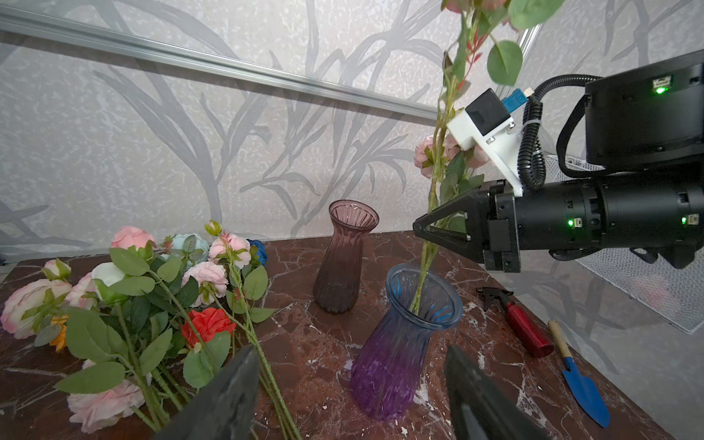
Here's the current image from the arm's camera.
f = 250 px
fingertip-to-red rose located at [211, 321] lateral offset = 8.4 inches to the left.
offset from gripper axis to the stem located at [155, 373] = 10.4 inches to the left, then 9.4 inches down.
axial distance tip to the stem located at [155, 373] = 6.1 inches.
